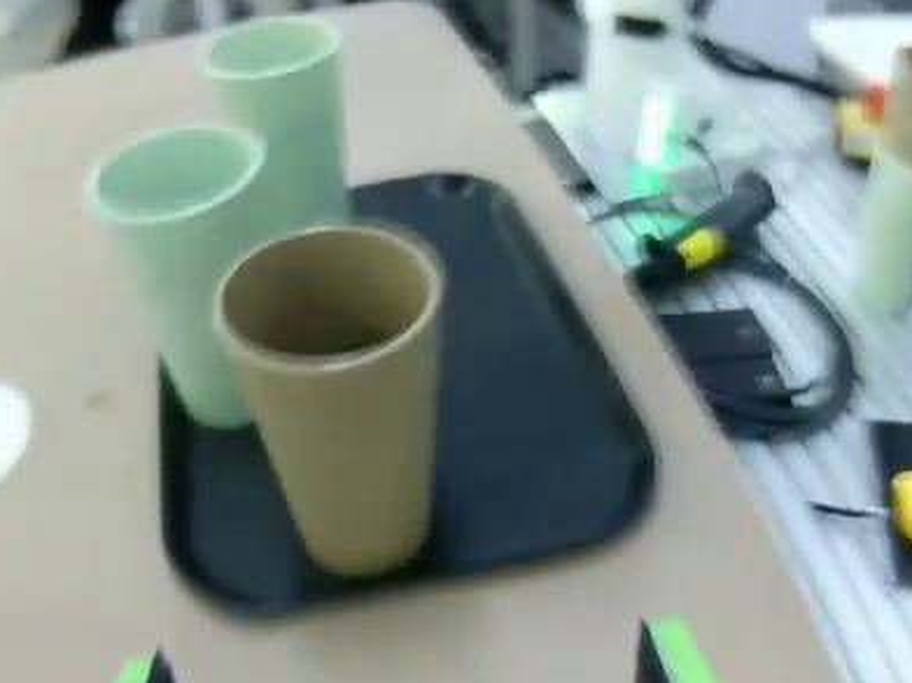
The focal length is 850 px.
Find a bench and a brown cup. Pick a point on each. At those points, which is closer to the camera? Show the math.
Bench: at (875, 399), depth ≈ 63.4 cm
Brown cup: at (337, 399), depth ≈ 30.5 cm
Depths: 30.5 < 63.4
Closer: brown cup
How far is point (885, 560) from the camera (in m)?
0.52
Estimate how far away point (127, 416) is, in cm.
50.8
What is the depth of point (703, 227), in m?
0.74
